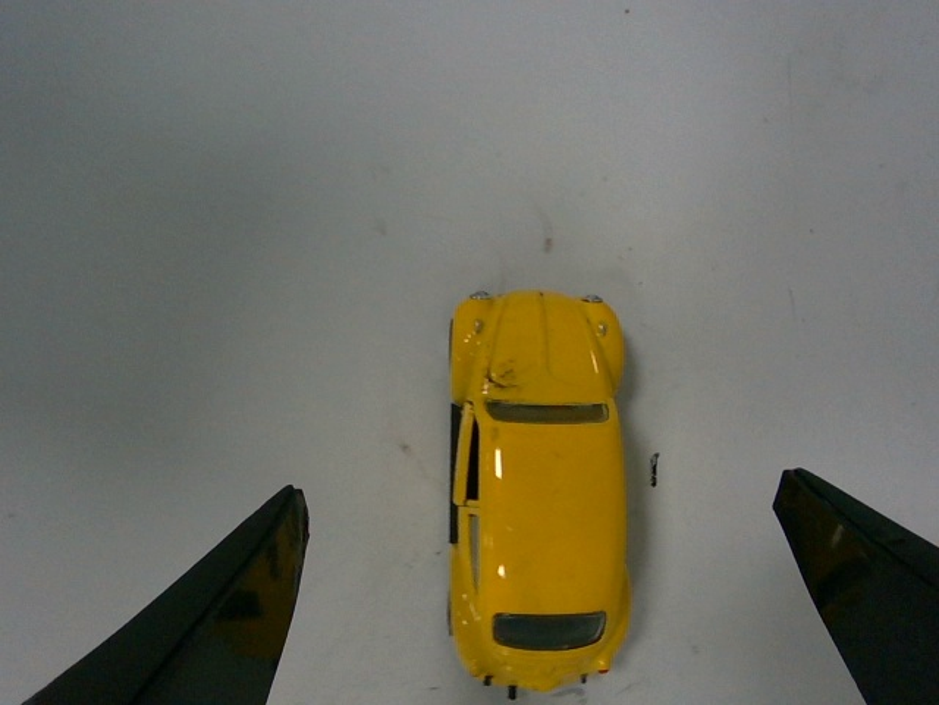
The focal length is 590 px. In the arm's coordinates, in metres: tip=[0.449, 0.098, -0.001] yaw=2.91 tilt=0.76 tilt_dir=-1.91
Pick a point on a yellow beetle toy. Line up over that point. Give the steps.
Yellow beetle toy: pixel (542, 500)
Spot straight below the gripper: (487, 492)
Gap right in the picture ≈ 0.012 m
Gap up in the picture ≈ -0.001 m
Picture right, in the arm's axes = (cos(yaw), sin(yaw)) = (cos(2.91), sin(2.91)) = (-0.973, 0.230)
Picture up, in the arm's axes = (-sin(yaw), cos(yaw)) = (-0.230, -0.973)
Move = gap right × picture right + gap up × picture up = 0.012 × (-0.973, 0.230) + (-0.001) × (-0.230, -0.973) = (-0.011, 0.004) m
New position = tip + move = (0.449, 0.098) + (-0.011, 0.004) = (0.438, 0.102) m
Length of the move = √((-0.011)² + 0.004²) = 0.012 m
Lined up already (within 0.02 m)? 0.012 < 0.02, so yes
